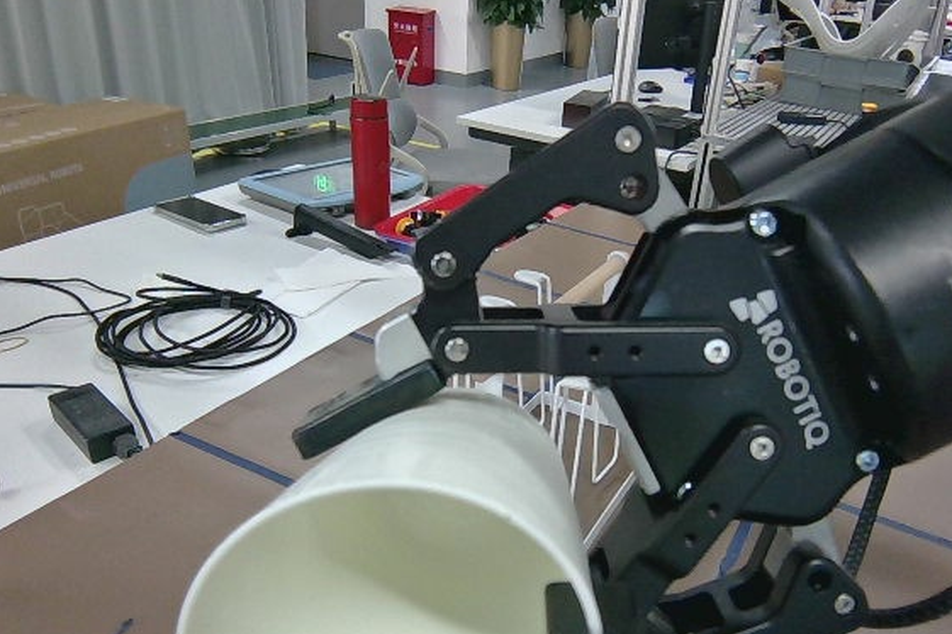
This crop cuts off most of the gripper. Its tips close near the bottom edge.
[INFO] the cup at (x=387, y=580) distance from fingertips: 0.07 m
